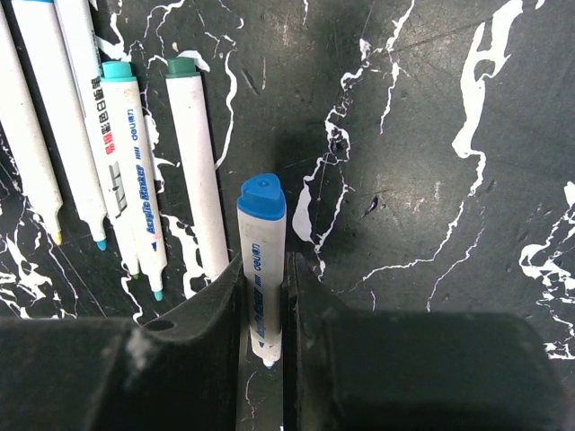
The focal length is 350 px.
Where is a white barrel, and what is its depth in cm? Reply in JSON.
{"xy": [37, 17], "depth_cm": 12.8}
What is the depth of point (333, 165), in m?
0.144
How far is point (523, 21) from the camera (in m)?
0.114
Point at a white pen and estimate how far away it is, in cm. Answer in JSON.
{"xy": [119, 81], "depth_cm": 13.2}
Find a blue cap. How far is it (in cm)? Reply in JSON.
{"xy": [262, 199], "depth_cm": 8.8}
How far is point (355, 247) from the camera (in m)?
0.159
